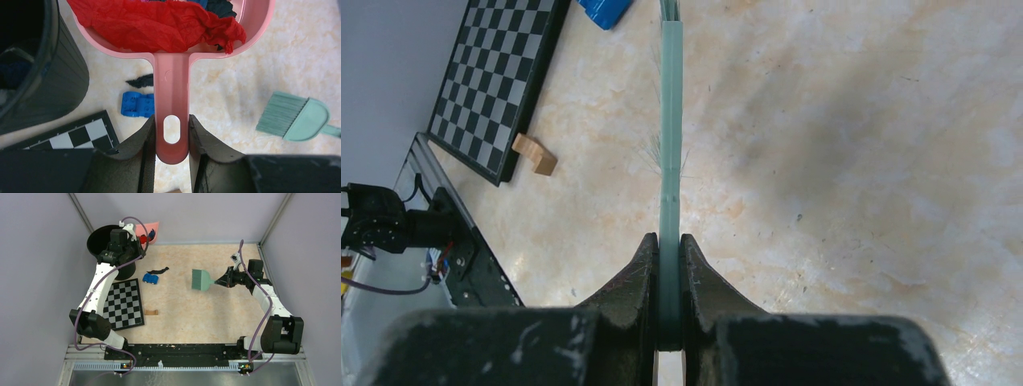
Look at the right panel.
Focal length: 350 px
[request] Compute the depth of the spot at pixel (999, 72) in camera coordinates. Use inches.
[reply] 8.8
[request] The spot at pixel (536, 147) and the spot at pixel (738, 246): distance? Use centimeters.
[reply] 32.2
